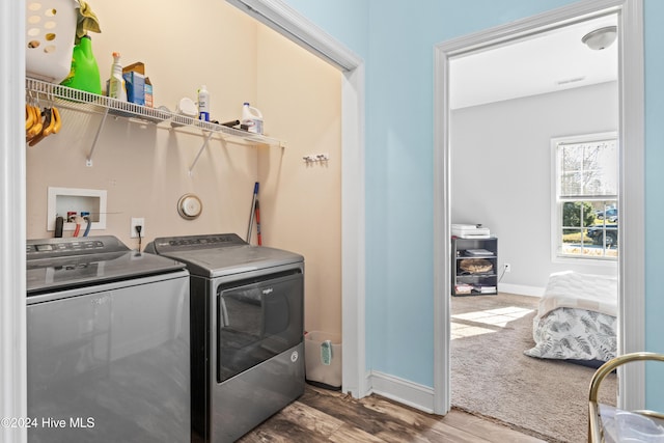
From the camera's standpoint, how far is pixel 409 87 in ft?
6.81

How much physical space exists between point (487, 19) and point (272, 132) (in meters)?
1.54

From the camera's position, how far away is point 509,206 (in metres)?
5.10

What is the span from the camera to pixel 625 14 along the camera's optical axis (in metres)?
1.50

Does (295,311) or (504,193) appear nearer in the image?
(295,311)

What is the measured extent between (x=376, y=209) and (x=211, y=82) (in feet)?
4.52

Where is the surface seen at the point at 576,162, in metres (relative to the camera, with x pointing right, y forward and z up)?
(3.17, 4.65, 0.77)

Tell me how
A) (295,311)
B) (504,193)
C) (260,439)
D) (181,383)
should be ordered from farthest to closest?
(504,193), (295,311), (260,439), (181,383)

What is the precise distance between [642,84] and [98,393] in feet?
7.71

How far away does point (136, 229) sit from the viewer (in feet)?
6.52

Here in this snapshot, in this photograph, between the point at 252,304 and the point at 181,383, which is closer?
the point at 181,383

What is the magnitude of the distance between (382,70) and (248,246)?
54.6 inches

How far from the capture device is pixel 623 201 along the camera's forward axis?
1517 mm

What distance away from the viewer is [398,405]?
2090 millimetres

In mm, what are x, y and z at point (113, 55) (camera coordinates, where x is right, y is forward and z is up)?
(-1063, 1748, 808)

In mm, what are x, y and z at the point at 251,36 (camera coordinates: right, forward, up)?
(-599, 2674, 1375)

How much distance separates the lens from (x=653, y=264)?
1.47 metres

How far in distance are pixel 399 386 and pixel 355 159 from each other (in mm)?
1375

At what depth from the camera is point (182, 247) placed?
2105mm

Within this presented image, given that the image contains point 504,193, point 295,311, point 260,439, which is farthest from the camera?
point 504,193

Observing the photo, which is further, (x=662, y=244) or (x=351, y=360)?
(x=351, y=360)

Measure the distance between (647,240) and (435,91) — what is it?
3.88 ft

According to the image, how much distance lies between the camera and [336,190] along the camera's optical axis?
2365mm
